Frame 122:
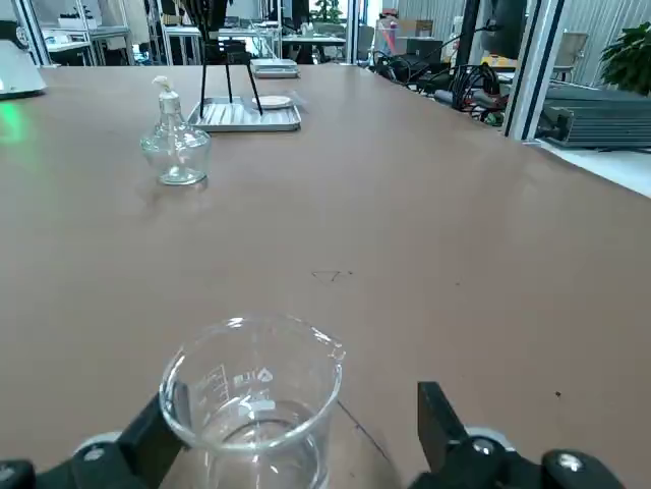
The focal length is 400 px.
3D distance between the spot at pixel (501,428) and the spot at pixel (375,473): 0.069 m
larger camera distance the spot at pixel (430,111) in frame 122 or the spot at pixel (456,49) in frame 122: The spot at pixel (456,49) in frame 122
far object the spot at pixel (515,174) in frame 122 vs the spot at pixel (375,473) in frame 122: The spot at pixel (515,174) in frame 122
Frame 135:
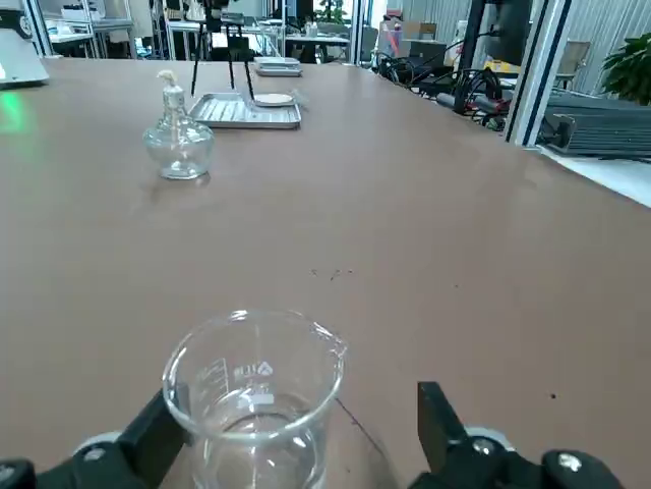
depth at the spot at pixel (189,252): 0.323 m
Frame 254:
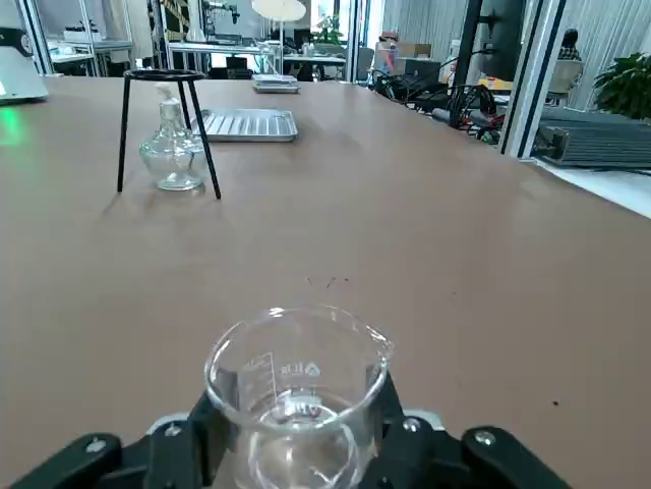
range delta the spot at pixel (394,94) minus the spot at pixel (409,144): 0.603 m
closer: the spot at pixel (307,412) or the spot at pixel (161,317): The spot at pixel (307,412)
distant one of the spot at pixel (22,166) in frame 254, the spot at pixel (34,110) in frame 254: The spot at pixel (34,110) in frame 254
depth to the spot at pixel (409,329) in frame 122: 0.256 m
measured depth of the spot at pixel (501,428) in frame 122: 0.194 m
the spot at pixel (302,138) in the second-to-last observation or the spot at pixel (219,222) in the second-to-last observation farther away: The spot at pixel (302,138) in the second-to-last observation
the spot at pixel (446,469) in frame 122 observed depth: 0.086 m
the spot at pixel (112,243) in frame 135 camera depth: 0.330 m
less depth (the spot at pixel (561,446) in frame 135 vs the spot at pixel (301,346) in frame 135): The spot at pixel (301,346) in frame 135
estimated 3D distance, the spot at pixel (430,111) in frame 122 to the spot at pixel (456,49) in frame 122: 0.756 m
